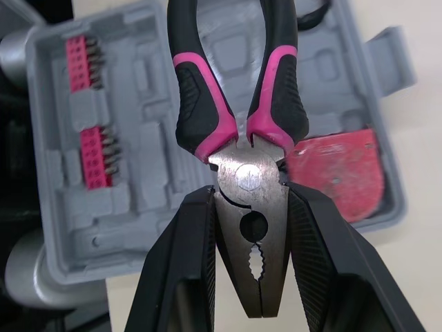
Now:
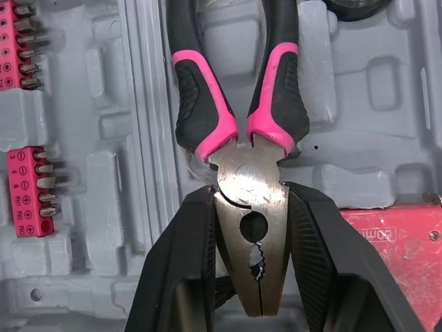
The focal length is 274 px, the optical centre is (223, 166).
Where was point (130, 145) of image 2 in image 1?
[169, 117]
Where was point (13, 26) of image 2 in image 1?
[85, 51]
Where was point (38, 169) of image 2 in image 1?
[102, 142]
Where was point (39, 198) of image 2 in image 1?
[104, 161]
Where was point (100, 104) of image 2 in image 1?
[145, 95]
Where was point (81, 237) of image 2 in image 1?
[135, 186]
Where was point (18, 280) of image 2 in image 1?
[84, 230]
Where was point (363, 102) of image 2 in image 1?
[315, 76]
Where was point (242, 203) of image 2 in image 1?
moved
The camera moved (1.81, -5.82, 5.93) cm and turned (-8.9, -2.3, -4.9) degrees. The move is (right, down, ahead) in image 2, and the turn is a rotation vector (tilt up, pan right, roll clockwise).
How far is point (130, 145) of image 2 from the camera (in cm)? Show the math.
Match in image 1: (169, 117)
Lens distortion: small
Without the rotation = (169, 117) rotated by (8.9, 2.3, 4.9) degrees = (185, 68)
Parallax in y = 68 - 145 = -77 px
Pixels from centre = 68 - 166 = -98 px
Depth = (focal length * move down - pixels from centre * move ahead) / parallax = (274 * (-5.82) - (-98) * 5.93) / (-77) = (-1594.68 - (-581.14)) / (-77) = -1013.54 / (-77) = 13.2 cm
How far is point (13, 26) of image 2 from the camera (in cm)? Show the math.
Match in image 1: (85, 51)
Lens distortion: small
Without the rotation = (85, 51) rotated by (8.9, 2.3, 4.9) degrees = (100, -12)
Parallax in x = 100 - 13 = 87 px
Pixels from centre = 100 - 223 = -123 px
Depth = (focal length * move right - pixels from centre * move ahead) / parallax = (274 * 1.81 - (-123) * 5.93) / 87 = (495.94 - (-729.39)) / 87 = 1225.33 / 87 = 14.1 cm
